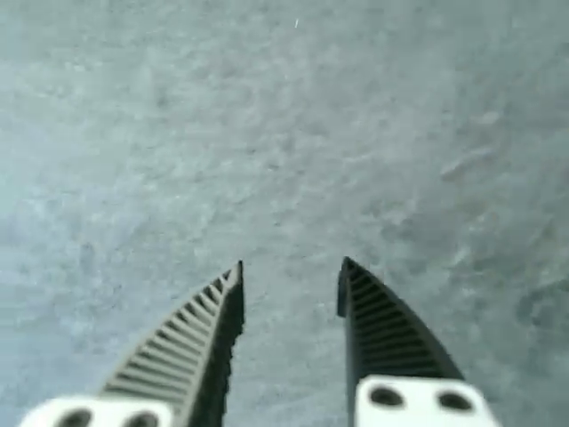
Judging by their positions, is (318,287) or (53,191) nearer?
(318,287)

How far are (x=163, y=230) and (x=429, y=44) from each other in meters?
0.191

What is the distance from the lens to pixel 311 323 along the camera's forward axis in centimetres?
21.6

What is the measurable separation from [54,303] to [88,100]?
0.137 meters

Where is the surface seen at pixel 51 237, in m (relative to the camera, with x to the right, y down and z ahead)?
(-0.152, 0.013, 0.263)

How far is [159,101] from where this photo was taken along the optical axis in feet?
0.856

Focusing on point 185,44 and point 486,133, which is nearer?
point 486,133

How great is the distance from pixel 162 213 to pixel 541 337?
0.214 metres

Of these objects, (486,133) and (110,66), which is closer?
(486,133)

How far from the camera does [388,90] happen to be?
23.0 cm

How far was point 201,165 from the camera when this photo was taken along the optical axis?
0.246m

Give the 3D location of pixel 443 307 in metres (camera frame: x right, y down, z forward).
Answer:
(0.081, 0.045, 0.204)

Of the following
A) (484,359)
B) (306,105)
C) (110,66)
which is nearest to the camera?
(484,359)

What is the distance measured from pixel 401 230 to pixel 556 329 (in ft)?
0.278

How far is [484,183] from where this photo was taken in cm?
21.0

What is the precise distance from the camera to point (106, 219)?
0.255 metres

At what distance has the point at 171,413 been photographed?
0.073 metres

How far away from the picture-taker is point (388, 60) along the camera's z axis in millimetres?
233

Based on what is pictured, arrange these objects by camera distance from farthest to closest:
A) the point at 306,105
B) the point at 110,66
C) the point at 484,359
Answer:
the point at 110,66, the point at 306,105, the point at 484,359

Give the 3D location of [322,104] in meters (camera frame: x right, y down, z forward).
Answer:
(0.023, -0.067, 0.236)

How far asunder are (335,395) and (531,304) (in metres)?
0.107

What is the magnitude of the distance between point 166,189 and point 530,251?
0.204 meters

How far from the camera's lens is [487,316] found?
199 millimetres
